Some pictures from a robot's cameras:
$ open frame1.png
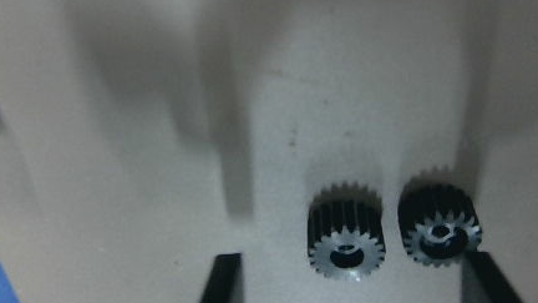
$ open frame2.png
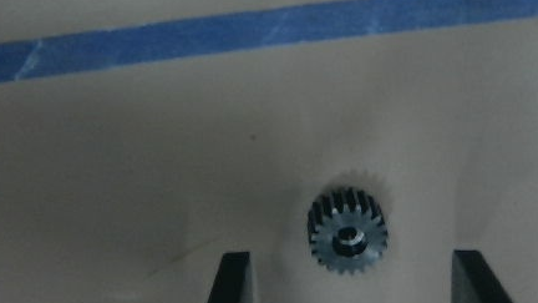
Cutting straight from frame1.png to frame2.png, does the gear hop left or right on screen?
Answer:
Left.
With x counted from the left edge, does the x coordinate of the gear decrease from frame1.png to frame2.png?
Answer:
Yes.
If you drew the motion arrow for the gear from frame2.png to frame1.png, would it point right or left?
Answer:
Right.
